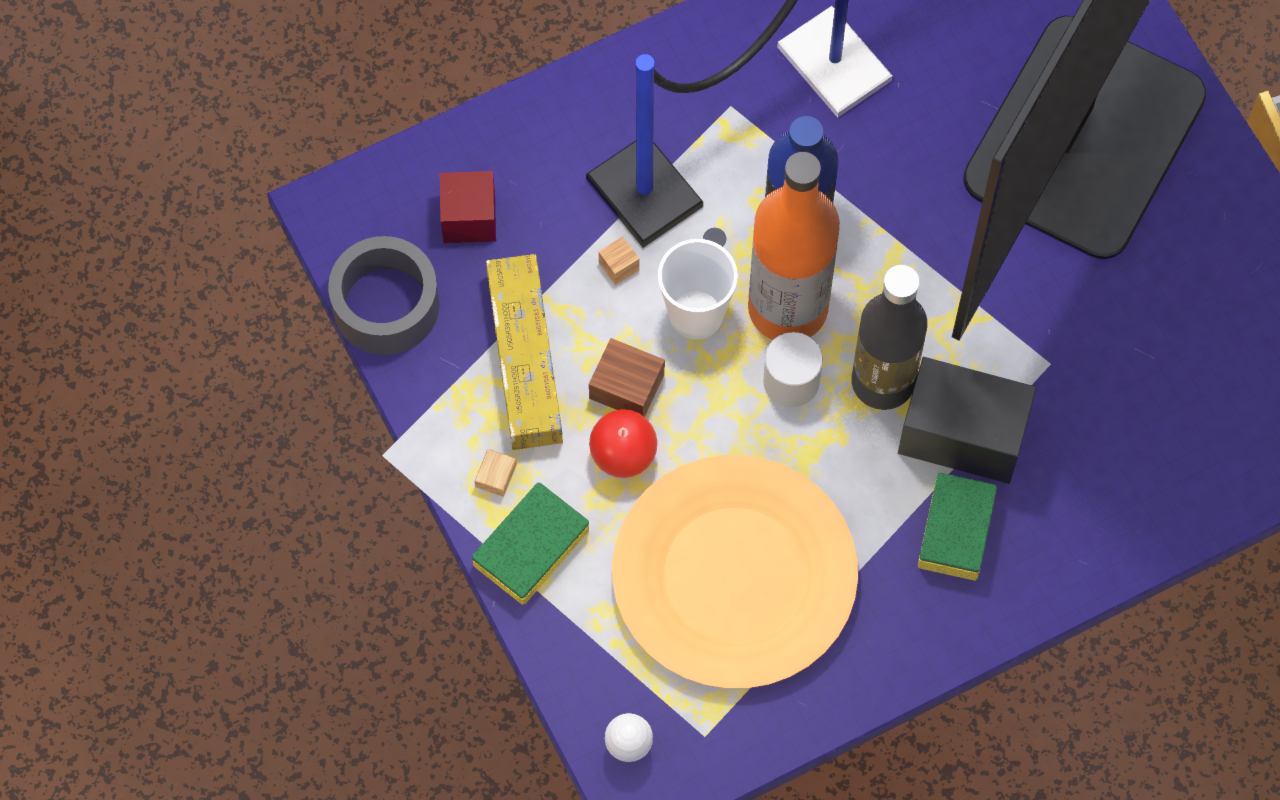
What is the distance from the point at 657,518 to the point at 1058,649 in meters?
0.93

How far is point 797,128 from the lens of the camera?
2.92 metres

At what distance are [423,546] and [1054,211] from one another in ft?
3.37

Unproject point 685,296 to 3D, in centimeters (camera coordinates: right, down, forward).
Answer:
(4.3, -9.7, 307.2)

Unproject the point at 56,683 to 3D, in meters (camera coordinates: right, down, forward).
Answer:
(-0.671, 0.326, 3.755)

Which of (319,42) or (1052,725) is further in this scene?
(319,42)

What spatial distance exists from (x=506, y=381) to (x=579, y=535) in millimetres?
159

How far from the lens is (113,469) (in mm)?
3851

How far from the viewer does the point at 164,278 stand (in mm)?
3941

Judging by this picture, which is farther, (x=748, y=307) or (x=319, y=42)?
(x=319, y=42)

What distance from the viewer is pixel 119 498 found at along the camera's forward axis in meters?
3.84

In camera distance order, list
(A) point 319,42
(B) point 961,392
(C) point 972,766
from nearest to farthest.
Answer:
(B) point 961,392 < (C) point 972,766 < (A) point 319,42

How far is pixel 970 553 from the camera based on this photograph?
9.684 feet

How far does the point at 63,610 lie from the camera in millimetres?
3787

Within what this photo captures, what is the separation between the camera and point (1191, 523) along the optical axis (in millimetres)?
2994

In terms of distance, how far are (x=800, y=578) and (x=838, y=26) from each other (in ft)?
1.73

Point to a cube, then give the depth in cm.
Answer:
(467, 207), 305.5 cm

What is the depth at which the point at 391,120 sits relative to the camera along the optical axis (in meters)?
4.02
